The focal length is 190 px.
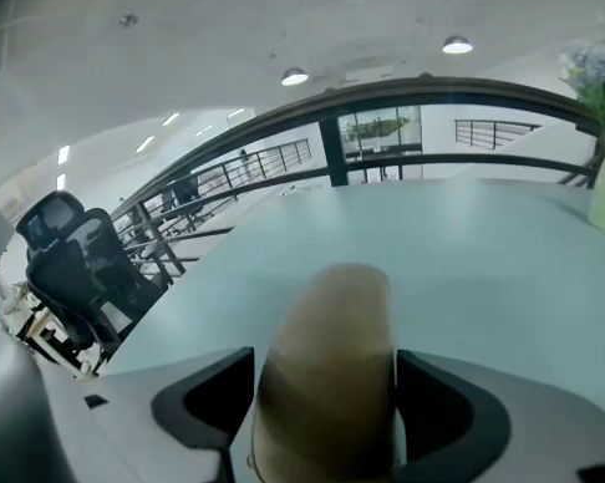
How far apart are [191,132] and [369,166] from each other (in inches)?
285.10

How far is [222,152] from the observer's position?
0.75 m

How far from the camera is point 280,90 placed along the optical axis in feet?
15.56

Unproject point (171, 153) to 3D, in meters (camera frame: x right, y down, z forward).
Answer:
(-5.000, -3.378, 6.287)

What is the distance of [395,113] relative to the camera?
560.9 centimetres

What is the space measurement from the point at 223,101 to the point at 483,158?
458.8 centimetres

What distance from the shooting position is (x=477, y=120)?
349.9 cm

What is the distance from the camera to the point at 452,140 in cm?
507.2

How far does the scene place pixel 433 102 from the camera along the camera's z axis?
0.41 m

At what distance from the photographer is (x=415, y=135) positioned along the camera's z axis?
571.0 cm

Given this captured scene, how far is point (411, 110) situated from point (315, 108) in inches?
289.25

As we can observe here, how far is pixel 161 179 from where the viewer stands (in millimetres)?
903

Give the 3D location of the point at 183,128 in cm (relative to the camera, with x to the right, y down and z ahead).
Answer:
(-405.4, -383.6, 552.6)

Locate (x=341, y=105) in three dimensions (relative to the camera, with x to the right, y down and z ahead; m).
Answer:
(0.109, -0.422, 0.512)

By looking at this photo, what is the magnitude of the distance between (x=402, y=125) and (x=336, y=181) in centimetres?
730.9

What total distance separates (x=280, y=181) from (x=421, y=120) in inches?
288.38

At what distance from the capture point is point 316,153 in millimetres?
7433
